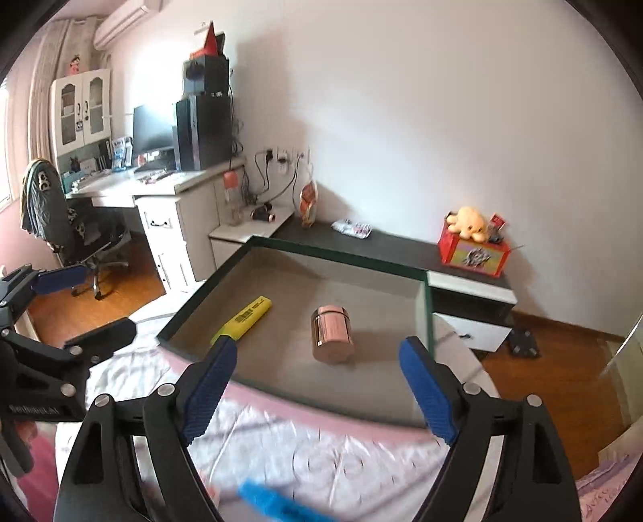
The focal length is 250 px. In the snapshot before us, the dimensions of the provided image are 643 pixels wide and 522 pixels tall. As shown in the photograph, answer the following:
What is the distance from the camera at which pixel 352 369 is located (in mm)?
265

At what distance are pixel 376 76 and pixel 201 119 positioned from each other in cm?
81.3

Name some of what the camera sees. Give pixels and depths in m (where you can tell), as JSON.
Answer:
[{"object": "wooden plank floor", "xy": [563, 361]}, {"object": "yellow plush toy", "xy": [468, 223], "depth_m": 0.920}, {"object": "dark monitor", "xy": [152, 128], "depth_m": 1.076}, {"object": "black swivel chair", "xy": [60, 217]}]

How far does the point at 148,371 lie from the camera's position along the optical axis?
0.23m

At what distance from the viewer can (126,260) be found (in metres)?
1.62

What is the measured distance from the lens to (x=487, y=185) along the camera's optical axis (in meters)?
0.95

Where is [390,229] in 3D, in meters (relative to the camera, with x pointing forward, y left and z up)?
(1.255, -0.385, 0.240)

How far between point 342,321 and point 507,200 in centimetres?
124.4

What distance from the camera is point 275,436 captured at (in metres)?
0.20

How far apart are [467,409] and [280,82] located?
136.4 cm

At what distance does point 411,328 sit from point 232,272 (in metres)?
0.27

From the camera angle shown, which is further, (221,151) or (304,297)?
(221,151)

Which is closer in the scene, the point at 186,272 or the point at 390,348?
the point at 390,348

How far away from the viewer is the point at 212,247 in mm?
1148

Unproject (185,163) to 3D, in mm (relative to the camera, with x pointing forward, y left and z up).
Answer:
(963, 617, 526)

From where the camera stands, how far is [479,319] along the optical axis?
93.1 centimetres

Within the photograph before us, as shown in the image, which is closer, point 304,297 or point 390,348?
point 390,348

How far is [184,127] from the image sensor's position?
85.5 centimetres
